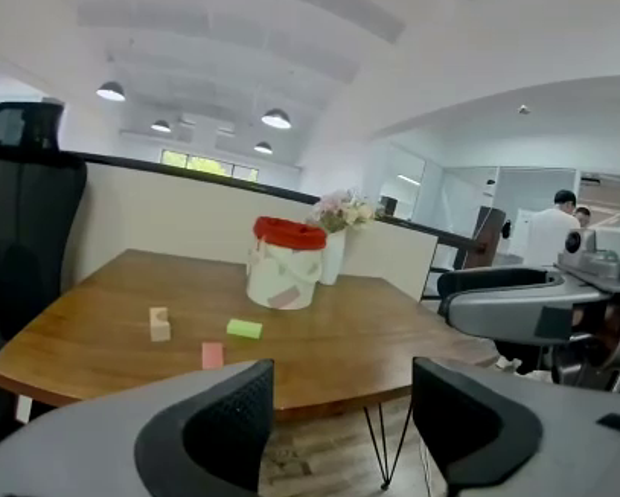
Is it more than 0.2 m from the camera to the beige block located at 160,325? Yes
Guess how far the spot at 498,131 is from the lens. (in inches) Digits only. 105.6
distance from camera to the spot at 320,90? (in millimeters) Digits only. 4112
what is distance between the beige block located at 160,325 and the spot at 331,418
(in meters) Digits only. 1.044
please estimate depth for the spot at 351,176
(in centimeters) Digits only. 371.3
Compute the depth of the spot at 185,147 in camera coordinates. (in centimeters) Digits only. 535.2
